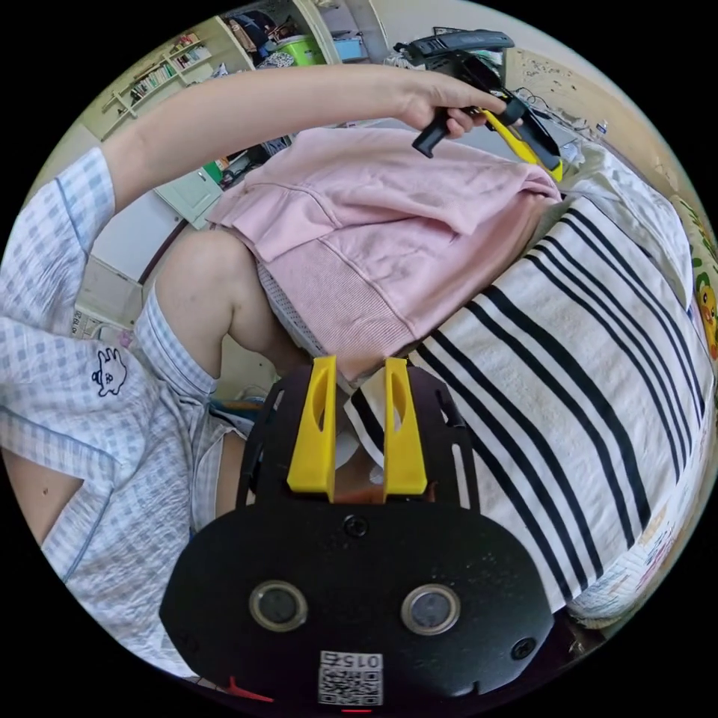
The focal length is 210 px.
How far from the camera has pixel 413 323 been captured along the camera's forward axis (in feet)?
0.671

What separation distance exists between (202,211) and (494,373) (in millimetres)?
2468

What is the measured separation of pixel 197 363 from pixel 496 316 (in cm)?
52.4

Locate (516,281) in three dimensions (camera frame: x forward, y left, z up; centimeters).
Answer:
(16.7, -15.3, 8.4)

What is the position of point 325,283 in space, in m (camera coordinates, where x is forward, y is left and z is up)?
(0.242, 0.043, 0.101)

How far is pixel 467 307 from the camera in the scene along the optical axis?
18.8cm

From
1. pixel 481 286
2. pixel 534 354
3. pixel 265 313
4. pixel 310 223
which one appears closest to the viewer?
pixel 534 354

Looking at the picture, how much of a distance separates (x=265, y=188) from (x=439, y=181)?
328 millimetres

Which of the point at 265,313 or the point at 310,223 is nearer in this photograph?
the point at 310,223

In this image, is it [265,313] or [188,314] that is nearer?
[188,314]

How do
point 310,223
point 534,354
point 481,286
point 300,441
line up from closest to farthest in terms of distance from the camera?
point 300,441
point 534,354
point 481,286
point 310,223

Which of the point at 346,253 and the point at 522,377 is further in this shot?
the point at 346,253

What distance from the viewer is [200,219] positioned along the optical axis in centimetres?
137.5

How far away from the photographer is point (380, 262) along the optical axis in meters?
0.226

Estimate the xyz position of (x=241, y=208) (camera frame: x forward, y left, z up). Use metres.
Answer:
(0.319, 0.244, 0.322)

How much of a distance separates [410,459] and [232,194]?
2.121 ft

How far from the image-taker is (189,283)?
0.862ft

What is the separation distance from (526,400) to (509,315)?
7.9 cm

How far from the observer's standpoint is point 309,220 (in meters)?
0.259

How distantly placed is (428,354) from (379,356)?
0.050 meters

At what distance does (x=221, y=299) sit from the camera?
0.313 metres

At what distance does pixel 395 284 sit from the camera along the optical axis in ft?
0.714

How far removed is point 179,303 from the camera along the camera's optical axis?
0.889 feet
